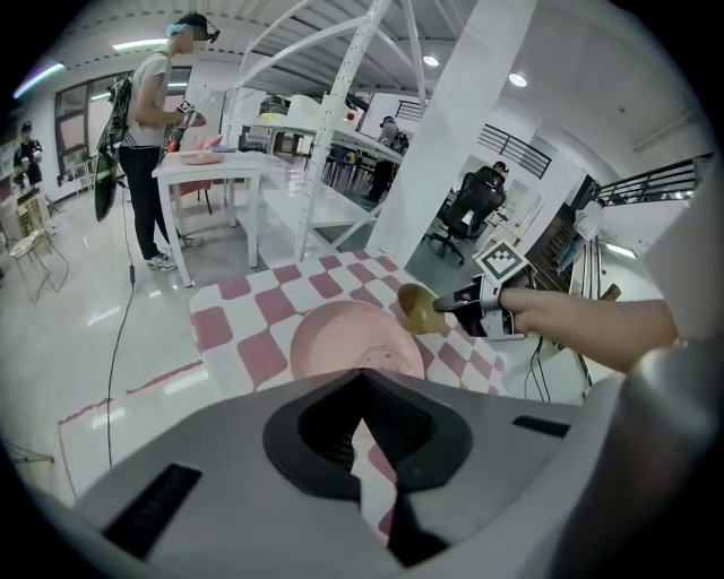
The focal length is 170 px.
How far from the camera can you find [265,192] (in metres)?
0.862

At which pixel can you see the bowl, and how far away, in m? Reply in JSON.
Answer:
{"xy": [421, 308], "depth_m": 0.353}

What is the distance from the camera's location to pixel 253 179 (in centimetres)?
79.1

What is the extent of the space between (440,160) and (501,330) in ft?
2.621

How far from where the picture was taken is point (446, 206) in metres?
1.832

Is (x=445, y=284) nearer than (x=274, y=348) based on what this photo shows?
No

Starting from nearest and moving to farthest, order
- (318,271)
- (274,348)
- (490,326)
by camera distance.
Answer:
1. (490,326)
2. (274,348)
3. (318,271)

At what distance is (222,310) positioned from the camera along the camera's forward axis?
275 millimetres

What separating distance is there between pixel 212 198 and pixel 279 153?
11.648 feet

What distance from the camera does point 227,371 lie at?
21.0 centimetres

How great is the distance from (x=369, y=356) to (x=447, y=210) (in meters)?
2.046

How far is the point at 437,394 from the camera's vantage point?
6.6 cm

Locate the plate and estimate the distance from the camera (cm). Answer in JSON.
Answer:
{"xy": [346, 346], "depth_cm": 32.0}

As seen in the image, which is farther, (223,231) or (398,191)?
(223,231)

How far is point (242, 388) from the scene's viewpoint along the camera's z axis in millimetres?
203

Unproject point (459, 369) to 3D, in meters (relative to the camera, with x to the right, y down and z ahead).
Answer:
(0.256, 0.210, 0.371)

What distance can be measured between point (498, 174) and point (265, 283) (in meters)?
2.233

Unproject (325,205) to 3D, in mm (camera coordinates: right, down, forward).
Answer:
(-204, -496, 967)

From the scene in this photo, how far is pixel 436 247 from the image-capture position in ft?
7.592
